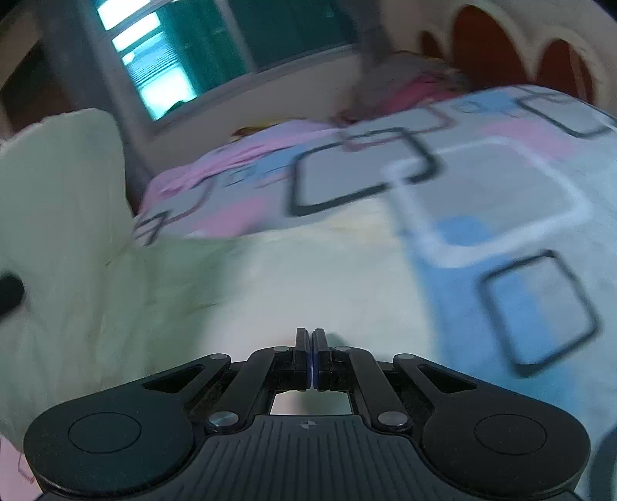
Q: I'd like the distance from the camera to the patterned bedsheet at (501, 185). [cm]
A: ~30.6 centimeters
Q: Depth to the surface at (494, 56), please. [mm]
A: ~832 millimeters
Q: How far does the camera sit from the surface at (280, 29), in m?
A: ~1.400 meters
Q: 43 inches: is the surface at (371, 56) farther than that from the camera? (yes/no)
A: Yes
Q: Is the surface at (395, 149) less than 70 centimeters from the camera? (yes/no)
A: Yes
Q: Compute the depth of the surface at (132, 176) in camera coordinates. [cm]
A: ~170.7 centimeters
